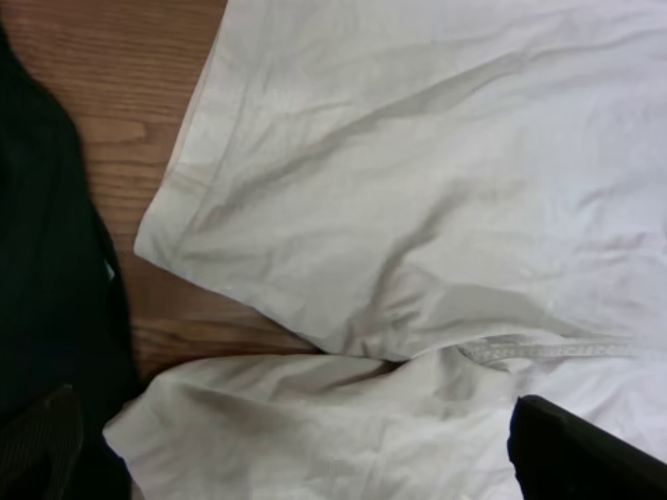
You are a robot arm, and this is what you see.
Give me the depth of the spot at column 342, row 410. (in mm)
Around 296 mm.
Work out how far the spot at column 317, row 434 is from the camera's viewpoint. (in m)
Around 0.293 m.
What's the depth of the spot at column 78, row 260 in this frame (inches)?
Around 9.9 in.
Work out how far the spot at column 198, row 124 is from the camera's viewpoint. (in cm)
Around 28.3 cm.
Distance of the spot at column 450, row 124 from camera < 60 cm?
Yes.
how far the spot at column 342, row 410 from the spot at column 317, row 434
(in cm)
Around 2.2 cm.
